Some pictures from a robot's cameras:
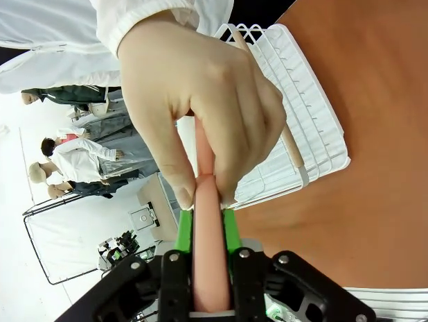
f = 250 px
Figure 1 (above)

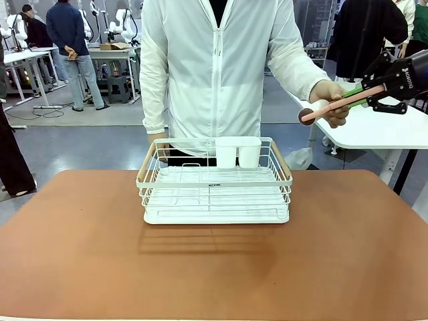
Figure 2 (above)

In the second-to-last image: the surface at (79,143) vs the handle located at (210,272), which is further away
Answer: the surface at (79,143)
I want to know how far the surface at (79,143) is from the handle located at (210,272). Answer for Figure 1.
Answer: about 2.05 m
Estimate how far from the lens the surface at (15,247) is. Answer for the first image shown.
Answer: about 2.97 m
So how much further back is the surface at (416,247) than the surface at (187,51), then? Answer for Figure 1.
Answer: about 0.16 m
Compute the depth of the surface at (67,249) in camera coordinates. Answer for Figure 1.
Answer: about 2.71 m
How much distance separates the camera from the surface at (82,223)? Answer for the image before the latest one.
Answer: about 2.87 m
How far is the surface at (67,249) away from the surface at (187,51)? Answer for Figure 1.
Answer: about 3.38 m
